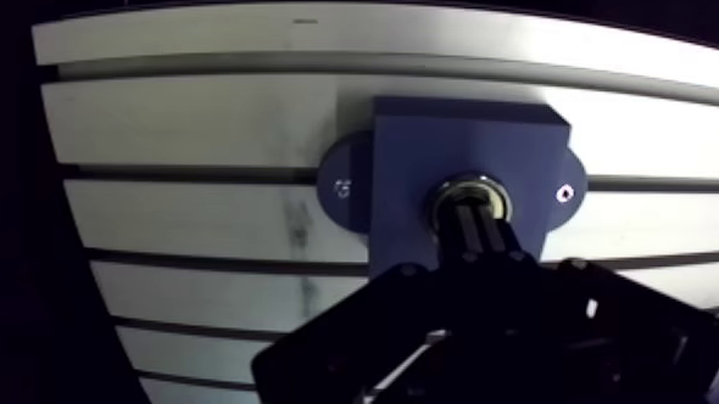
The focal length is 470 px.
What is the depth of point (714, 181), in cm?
21.9
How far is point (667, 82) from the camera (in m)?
0.19
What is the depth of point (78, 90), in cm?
17.5
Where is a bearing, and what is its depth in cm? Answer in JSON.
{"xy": [496, 194], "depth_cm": 17.5}
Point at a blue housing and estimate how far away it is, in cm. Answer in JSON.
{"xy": [411, 147], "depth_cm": 16.9}
